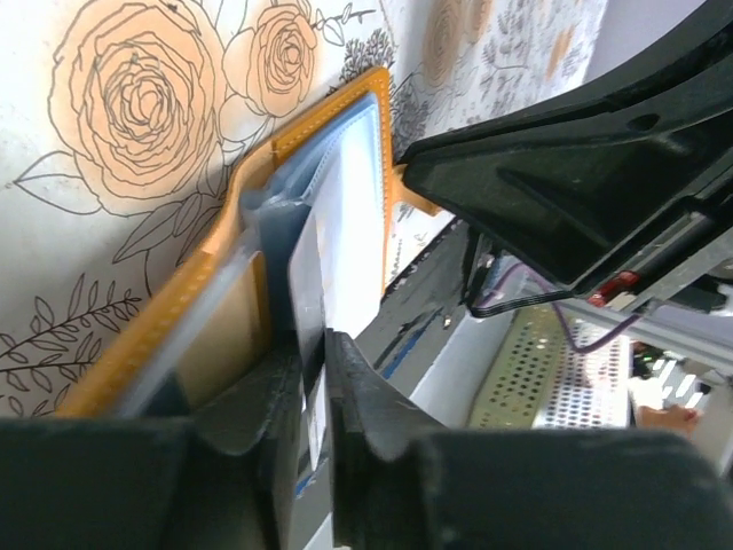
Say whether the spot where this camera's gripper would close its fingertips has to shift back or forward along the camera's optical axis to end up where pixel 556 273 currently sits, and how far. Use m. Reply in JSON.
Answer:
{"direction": "forward", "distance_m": 0.050}

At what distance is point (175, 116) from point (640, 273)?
0.565 ft

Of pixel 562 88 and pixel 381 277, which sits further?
pixel 562 88

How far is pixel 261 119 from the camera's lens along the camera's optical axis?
11.9cm

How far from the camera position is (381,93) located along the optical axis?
6.41 inches

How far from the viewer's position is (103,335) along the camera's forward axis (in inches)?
3.79

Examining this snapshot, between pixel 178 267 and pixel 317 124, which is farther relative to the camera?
pixel 317 124

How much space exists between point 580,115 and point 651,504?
17.7 centimetres

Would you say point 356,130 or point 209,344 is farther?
point 356,130

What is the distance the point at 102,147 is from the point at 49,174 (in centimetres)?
1.1

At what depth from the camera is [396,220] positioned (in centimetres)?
22.3

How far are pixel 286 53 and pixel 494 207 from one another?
0.349 feet

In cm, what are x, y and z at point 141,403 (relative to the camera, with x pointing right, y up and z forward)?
(-4.1, -2.4, 8.6)

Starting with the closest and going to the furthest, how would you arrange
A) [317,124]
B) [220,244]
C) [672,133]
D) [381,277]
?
1. [220,244]
2. [317,124]
3. [672,133]
4. [381,277]

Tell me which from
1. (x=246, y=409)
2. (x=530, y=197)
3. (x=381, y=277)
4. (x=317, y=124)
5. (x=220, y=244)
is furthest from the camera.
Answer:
(x=381, y=277)

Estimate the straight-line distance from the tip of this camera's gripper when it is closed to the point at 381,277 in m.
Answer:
0.067

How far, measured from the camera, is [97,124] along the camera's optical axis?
3.19 inches

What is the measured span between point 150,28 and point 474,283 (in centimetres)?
31.6

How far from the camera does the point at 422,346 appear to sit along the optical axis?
1.085 ft

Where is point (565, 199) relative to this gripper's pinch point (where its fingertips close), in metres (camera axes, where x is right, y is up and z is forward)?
(0.088, 0.048, 0.039)

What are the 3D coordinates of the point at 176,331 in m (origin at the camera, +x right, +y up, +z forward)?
(-0.037, -0.011, 0.093)

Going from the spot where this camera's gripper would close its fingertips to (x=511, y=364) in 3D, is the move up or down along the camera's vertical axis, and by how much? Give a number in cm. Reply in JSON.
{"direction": "down", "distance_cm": 12.1}

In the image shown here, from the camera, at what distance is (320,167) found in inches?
5.17

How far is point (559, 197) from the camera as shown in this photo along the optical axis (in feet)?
0.615

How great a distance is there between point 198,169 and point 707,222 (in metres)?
0.163

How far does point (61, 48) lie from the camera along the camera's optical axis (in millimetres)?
72

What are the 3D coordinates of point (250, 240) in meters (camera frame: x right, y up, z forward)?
(-0.027, 0.008, 0.112)
